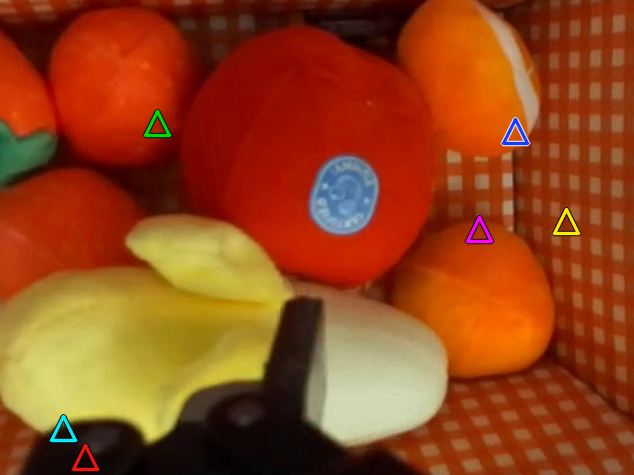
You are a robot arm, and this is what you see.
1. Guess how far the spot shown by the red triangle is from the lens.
107 millimetres
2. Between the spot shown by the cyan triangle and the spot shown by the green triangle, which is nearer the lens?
The spot shown by the cyan triangle
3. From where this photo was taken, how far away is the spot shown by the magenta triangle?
299 millimetres
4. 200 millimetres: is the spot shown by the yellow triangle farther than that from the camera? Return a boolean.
True
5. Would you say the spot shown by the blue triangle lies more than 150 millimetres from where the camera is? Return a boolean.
True
